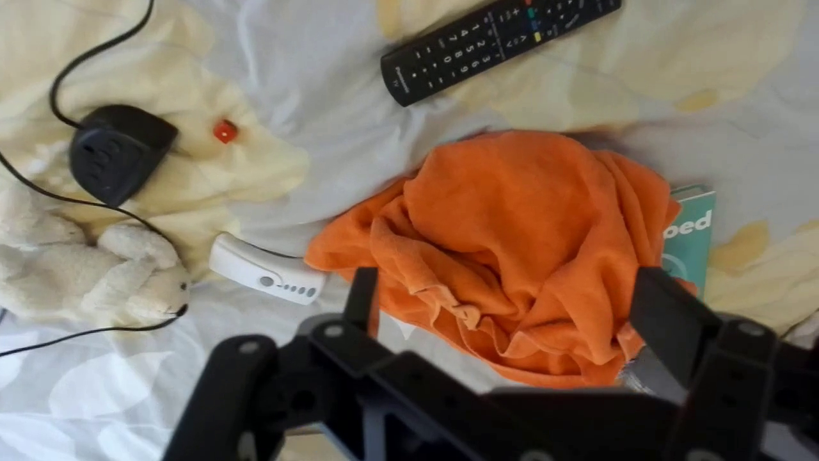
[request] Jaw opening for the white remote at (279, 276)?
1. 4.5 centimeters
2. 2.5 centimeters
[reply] 1.
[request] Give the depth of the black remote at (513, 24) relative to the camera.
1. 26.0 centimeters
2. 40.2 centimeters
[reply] 2.
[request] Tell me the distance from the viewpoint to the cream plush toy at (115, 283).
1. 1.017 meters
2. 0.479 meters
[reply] 2.
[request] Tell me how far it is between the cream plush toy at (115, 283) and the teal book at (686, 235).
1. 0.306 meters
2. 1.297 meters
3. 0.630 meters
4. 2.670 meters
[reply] 3.
